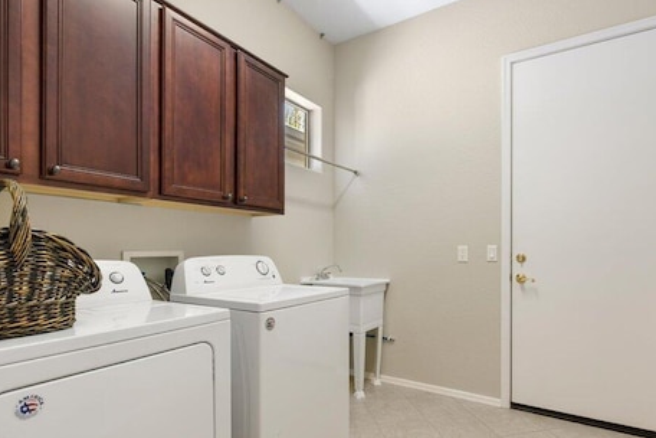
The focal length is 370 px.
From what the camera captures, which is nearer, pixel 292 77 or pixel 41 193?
pixel 41 193

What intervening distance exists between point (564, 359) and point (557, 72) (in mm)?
1810

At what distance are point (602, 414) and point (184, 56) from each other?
9.72 ft

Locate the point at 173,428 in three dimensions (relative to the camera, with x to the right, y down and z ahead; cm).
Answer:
(-46, 64, 114)

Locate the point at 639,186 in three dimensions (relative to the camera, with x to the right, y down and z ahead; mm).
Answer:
(1778, -185, 1938)

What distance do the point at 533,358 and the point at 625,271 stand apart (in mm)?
769

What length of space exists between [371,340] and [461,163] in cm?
156

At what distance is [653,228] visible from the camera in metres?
1.88

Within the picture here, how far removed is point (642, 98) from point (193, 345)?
259cm

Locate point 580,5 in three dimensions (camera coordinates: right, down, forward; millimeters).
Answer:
(1573, -1316, 2244)

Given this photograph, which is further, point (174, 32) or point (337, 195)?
point (337, 195)

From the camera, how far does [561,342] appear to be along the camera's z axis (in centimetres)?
212

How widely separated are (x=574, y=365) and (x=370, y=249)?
64.9 inches

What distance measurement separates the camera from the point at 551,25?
234 centimetres

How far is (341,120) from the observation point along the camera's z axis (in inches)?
131

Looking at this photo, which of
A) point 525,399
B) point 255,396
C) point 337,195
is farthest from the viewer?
point 337,195

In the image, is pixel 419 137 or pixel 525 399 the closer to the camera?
pixel 525 399

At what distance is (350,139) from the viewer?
3268 millimetres

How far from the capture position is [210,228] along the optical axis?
90.4 inches

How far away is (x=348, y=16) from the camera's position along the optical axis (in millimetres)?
3038

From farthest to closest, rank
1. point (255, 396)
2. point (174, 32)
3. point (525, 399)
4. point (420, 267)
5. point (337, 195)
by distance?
point (337, 195)
point (420, 267)
point (525, 399)
point (174, 32)
point (255, 396)

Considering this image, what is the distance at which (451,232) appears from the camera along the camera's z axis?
104 inches

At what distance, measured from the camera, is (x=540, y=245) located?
2248 millimetres
